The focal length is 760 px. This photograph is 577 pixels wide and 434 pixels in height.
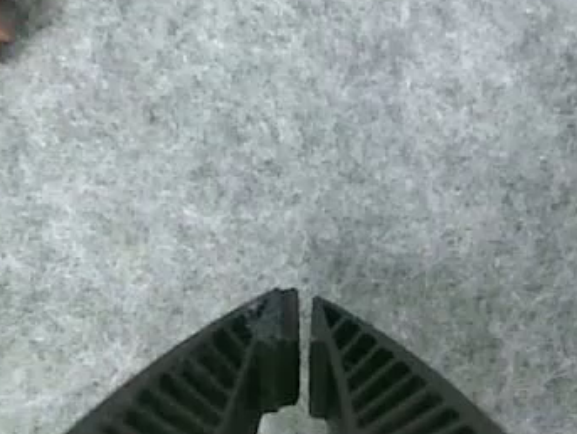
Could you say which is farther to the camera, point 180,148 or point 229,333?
point 180,148

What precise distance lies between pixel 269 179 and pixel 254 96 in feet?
0.05

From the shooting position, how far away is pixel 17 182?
0.15m

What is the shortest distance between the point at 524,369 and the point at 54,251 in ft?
0.29

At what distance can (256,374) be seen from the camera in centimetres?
11.3

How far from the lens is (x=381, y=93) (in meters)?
0.14

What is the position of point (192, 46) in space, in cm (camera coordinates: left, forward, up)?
(1.8, 14.6, 3.3)

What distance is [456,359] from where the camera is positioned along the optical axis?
13.8 cm

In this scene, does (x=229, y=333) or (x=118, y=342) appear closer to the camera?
(x=229, y=333)

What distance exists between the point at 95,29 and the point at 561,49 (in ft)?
0.29

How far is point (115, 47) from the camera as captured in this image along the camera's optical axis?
14.7 centimetres

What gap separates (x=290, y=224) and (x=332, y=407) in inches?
1.61

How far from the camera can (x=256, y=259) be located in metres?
0.14

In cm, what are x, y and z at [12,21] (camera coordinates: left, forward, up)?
(5.2, 14.8, 3.7)

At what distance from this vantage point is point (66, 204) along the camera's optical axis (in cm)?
14.5

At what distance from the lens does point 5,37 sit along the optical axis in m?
0.14

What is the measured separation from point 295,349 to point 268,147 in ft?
0.14

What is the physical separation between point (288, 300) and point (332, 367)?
0.02 meters

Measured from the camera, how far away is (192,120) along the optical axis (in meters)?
0.14

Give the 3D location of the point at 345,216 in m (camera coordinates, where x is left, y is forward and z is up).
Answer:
(-0.011, 0.142, 0.000)

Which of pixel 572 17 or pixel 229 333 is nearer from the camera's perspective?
pixel 229 333
